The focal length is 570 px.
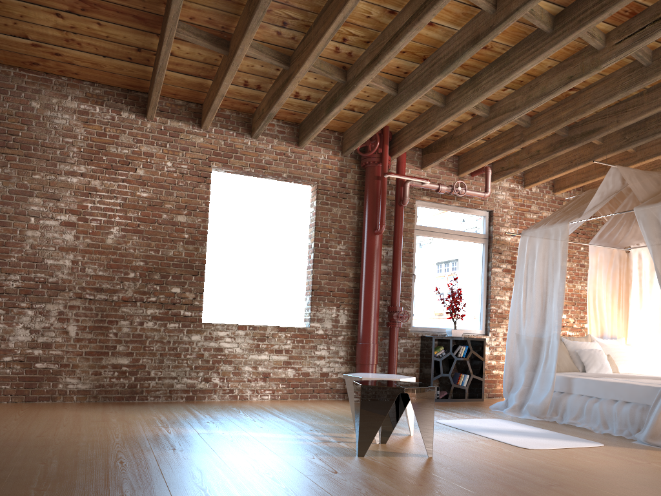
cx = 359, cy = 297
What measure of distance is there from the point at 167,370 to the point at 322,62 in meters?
3.61

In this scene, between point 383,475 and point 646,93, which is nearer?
point 383,475

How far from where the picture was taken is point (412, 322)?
766cm

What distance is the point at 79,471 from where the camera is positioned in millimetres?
3190

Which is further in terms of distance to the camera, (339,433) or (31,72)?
(31,72)

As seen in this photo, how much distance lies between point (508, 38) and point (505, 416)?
3813 mm

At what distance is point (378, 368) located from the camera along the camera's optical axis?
289 inches

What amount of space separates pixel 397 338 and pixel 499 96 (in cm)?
307

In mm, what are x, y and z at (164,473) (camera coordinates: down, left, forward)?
(996, 1095, 3228)

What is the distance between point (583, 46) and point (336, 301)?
382 centimetres

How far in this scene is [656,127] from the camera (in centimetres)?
647

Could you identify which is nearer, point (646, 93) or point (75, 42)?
point (75, 42)

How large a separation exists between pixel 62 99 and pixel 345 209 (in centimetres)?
333

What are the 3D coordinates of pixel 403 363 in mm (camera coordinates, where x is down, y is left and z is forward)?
(869, -587, 7501)

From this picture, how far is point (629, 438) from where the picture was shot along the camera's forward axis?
510cm

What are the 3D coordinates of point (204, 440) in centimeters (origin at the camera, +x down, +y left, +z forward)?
(106, 113, 419)

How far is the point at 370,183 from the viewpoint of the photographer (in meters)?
7.10

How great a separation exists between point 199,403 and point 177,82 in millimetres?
3437

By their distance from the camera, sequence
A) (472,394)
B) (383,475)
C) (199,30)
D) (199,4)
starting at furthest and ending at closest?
(472,394), (199,30), (199,4), (383,475)

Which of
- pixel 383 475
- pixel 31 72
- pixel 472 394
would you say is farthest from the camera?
pixel 472 394

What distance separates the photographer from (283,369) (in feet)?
22.4

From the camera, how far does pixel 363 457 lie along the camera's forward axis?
3.85 meters

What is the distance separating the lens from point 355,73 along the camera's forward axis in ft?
18.0
